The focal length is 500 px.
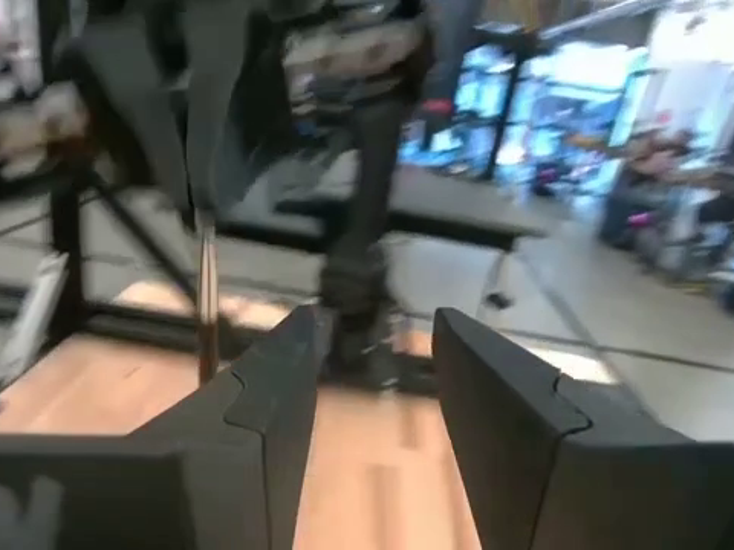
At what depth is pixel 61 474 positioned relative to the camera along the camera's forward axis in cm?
3.4

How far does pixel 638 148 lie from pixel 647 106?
15.40 inches

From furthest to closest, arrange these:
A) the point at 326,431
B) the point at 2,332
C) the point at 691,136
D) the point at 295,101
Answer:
1. the point at 691,136
2. the point at 2,332
3. the point at 326,431
4. the point at 295,101

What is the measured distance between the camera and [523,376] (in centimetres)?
7.5

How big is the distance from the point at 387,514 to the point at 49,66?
42.5 centimetres

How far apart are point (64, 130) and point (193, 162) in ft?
0.25

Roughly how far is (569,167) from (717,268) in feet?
5.44

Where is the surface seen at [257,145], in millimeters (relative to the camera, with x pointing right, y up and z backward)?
(-38, 44, -167)

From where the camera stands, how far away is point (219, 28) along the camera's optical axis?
0.503 feet

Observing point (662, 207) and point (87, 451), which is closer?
point (87, 451)

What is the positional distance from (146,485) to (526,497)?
0.173 feet

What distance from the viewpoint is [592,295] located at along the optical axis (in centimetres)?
372.5

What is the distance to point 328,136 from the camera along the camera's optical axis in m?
0.20

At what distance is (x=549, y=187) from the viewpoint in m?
5.32

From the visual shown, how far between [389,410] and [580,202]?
5225mm

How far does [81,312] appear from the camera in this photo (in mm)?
607

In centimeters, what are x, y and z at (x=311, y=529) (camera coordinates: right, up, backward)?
(-4.8, -21.7, -41.6)

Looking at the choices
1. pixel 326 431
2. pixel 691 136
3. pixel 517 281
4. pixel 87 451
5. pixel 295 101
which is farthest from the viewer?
pixel 691 136

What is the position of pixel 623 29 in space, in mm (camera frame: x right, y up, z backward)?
(2372, 2283, -4710)

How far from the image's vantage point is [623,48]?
186.92 inches

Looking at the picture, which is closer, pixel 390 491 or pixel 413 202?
pixel 390 491

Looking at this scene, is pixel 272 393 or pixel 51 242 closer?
pixel 272 393

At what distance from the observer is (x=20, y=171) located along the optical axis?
180 millimetres
